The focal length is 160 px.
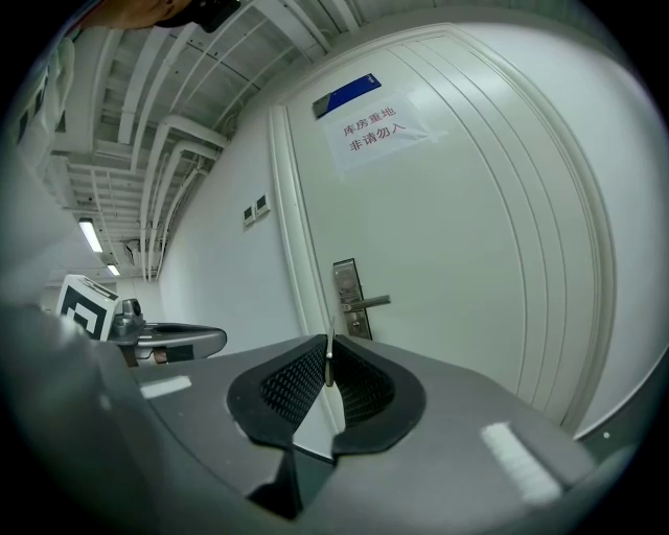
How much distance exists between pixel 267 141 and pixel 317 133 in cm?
33.1

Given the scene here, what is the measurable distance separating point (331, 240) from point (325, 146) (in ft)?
1.123

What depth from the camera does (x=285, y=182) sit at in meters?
0.553

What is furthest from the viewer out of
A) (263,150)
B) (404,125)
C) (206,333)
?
(263,150)

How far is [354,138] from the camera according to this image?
0.427 m

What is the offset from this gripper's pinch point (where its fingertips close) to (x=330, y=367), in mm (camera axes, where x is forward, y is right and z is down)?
(-10, 4, 17)

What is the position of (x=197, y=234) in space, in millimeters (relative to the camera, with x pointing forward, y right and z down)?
(1113, -1211, -261)

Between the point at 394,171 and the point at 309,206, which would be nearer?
the point at 394,171

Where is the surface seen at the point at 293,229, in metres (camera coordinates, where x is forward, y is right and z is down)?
(0.536, -0.147, -0.123)

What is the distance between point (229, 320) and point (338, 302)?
0.783m

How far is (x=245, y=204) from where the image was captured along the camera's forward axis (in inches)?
27.93

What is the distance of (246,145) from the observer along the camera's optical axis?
29.11 inches

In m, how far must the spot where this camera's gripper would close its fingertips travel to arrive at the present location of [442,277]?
0.357

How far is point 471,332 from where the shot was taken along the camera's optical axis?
0.303 metres

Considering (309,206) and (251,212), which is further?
(251,212)

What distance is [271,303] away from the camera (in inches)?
24.63

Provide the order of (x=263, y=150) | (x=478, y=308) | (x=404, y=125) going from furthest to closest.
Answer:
1. (x=263, y=150)
2. (x=404, y=125)
3. (x=478, y=308)

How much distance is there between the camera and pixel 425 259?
1.176ft

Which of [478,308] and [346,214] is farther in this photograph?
[346,214]

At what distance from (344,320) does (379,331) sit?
112mm

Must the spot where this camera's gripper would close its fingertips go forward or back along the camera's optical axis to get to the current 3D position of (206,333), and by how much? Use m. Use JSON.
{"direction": "forward", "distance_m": 0.041}

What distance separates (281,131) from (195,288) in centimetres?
145.9

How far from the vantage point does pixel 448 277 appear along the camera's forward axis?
0.333 metres

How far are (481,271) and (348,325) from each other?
1.256ft

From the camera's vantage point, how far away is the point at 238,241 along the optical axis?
74.1 centimetres

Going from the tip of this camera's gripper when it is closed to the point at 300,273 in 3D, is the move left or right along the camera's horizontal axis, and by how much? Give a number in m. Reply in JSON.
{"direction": "left", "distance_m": 0.110}

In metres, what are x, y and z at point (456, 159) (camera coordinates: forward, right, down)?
(0.302, 0.313, -0.272)
